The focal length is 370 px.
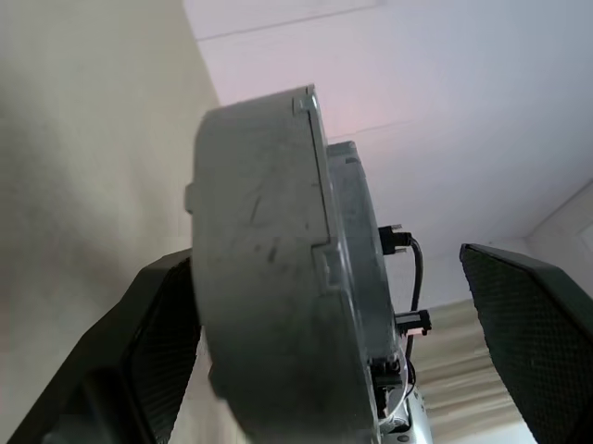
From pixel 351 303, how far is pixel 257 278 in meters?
0.02

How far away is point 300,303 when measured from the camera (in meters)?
0.07

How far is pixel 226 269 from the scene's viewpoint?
0.07 m

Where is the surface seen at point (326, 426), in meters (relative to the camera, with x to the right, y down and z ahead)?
(0.006, 0.038, 0.069)

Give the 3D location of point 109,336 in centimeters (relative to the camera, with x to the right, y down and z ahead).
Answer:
(-3.1, 1.9, 6.1)

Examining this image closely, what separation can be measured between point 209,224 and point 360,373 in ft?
0.13

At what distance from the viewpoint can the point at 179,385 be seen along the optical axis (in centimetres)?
7.2

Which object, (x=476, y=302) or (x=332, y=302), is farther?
(x=476, y=302)

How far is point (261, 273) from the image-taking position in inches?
2.66

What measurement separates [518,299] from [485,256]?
1.7 cm

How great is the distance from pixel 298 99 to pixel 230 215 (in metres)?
0.03

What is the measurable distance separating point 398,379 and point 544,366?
126mm

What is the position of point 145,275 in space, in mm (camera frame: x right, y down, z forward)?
(-30, 10, 73)

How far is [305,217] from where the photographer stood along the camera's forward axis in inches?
2.69

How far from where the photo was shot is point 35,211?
5.81 inches

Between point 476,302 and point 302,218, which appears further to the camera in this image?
point 476,302

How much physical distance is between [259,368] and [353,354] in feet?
0.06

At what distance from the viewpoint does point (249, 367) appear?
68 mm

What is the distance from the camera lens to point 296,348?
0.217ft

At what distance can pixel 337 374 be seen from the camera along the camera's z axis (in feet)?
0.21

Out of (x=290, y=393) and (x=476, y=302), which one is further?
(x=476, y=302)
